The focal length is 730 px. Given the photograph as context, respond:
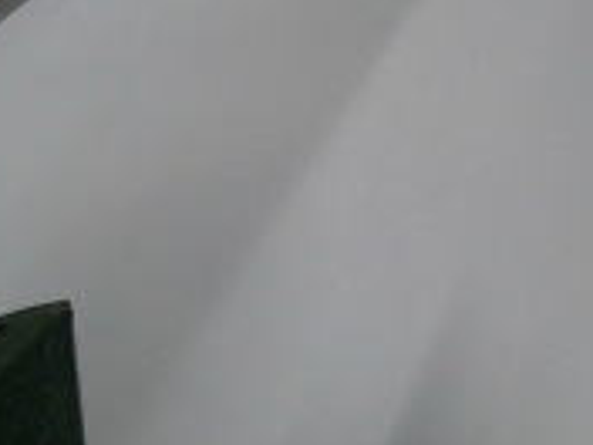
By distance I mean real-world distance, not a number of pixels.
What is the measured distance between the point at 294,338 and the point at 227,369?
0.017m

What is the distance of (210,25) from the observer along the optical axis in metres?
0.219

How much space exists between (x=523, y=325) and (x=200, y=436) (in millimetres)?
85

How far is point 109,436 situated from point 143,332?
0.025 metres

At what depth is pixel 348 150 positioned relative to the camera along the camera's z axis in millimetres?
202

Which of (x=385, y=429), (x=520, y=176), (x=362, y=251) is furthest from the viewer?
(x=520, y=176)

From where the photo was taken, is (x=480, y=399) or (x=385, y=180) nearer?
(x=480, y=399)

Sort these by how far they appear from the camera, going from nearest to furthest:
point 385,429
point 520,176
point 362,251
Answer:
point 385,429 < point 362,251 < point 520,176

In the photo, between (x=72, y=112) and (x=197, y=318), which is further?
(x=72, y=112)

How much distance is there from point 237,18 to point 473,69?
73 millimetres

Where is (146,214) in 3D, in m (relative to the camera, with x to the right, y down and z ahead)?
(-0.036, -0.002, 0.179)

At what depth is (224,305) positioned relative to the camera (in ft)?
0.556

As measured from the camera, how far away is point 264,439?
0.501 ft

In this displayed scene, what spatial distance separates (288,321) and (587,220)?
0.304ft

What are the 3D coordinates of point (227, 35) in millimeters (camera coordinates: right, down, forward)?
(-20, -53, 218)

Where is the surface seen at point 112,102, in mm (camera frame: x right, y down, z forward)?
(-48, -31, 197)

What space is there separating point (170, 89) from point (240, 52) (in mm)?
25

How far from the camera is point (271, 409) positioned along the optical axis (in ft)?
0.515

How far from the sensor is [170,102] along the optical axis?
0.200m

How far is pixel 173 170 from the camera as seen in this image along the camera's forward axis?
0.188m

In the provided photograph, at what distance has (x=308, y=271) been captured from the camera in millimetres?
178

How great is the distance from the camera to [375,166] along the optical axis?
0.657 feet
